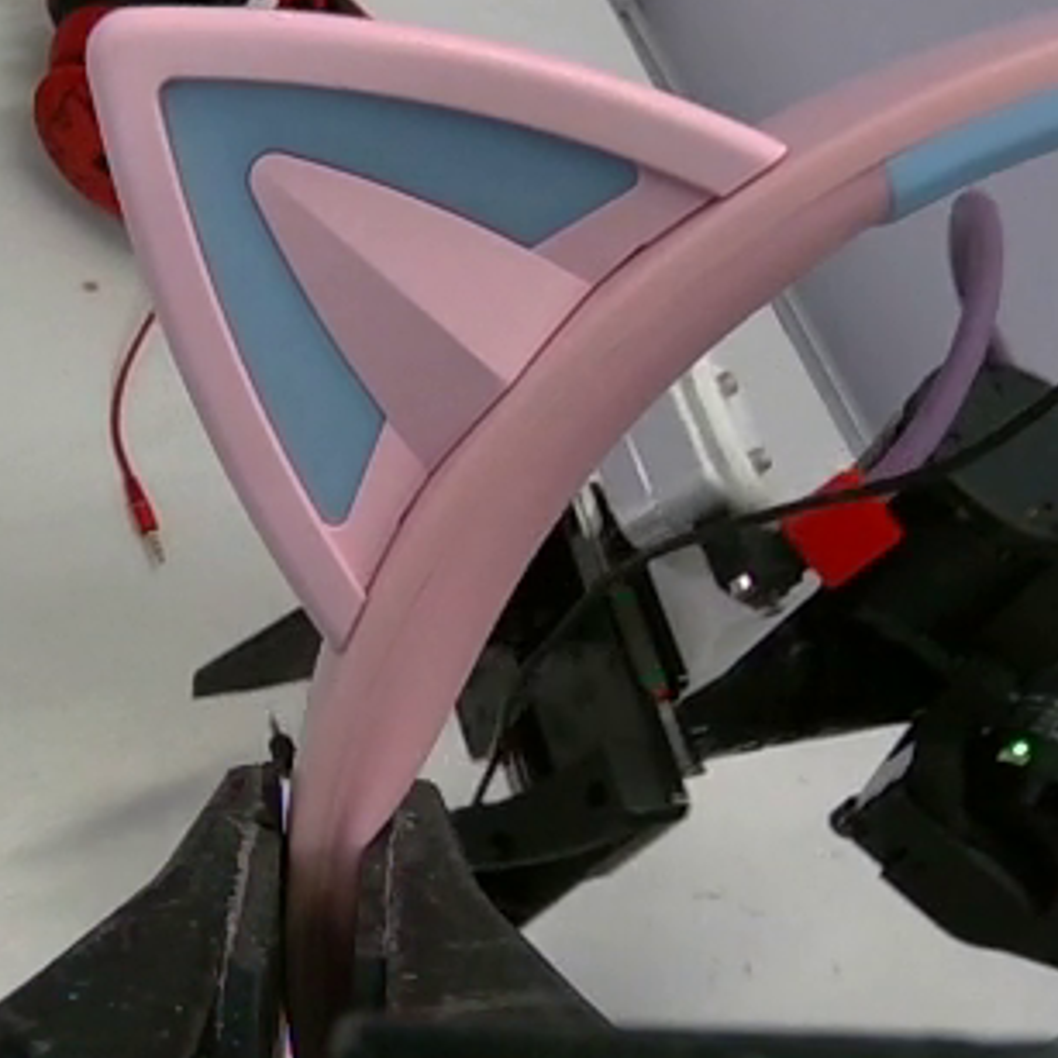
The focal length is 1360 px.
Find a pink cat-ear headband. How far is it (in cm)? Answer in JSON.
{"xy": [435, 260], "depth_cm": 10.7}
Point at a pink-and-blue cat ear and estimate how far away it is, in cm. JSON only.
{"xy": [373, 208], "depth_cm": 10.6}
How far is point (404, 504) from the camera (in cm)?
11.4
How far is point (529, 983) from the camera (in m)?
0.088
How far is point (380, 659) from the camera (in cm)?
11.7
